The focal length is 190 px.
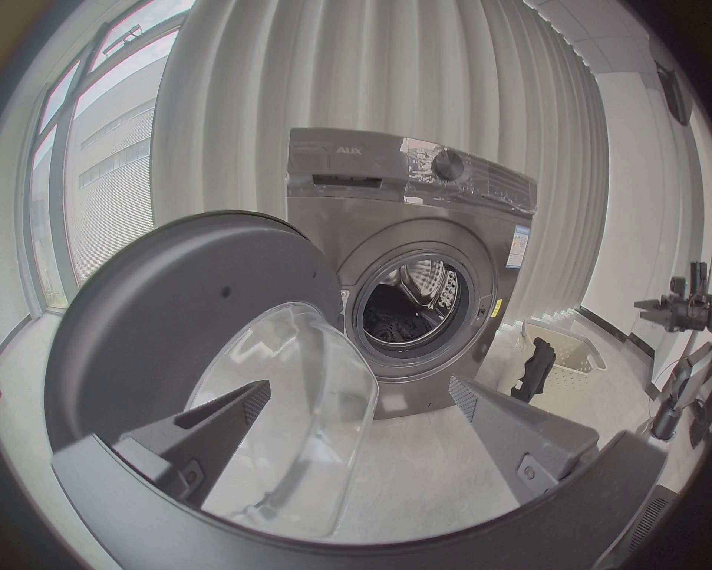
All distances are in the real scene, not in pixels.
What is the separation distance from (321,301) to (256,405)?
192 mm

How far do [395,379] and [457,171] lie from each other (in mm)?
550

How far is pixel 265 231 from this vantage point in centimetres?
14.3

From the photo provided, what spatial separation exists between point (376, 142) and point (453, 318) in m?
0.489

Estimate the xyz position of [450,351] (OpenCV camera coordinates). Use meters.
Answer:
(0.280, 0.200, 0.520)

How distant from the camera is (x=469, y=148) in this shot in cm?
68.3

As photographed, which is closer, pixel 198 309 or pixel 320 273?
pixel 198 309

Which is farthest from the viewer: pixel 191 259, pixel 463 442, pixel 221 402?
pixel 463 442

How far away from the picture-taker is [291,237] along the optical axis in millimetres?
176

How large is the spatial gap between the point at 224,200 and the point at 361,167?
591mm

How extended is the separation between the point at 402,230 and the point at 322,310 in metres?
0.217

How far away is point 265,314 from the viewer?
0.156 meters

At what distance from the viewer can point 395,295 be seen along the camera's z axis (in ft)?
2.455

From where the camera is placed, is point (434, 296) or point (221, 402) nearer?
point (221, 402)

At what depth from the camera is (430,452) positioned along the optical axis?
49.6cm

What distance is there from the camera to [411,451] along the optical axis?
0.506 meters

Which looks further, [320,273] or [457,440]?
[457,440]

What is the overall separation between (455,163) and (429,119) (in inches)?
23.35

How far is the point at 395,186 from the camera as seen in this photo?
31.7 centimetres

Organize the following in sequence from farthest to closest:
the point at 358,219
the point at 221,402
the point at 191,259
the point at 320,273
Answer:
the point at 358,219, the point at 320,273, the point at 191,259, the point at 221,402

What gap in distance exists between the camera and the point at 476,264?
414 mm

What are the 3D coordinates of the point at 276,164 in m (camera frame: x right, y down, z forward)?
(-0.286, -0.433, 0.591)

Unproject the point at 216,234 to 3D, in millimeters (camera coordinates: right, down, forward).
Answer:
(-87, -31, 102)
